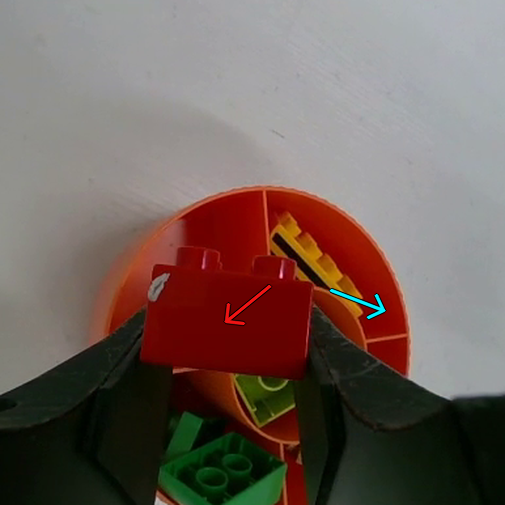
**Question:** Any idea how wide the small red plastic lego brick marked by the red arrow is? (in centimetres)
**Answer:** 2.1cm

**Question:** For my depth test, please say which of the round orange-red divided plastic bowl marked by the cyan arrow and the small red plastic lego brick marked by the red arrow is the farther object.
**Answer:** the round orange-red divided plastic bowl

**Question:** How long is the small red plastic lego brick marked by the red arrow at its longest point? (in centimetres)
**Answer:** 3.4cm

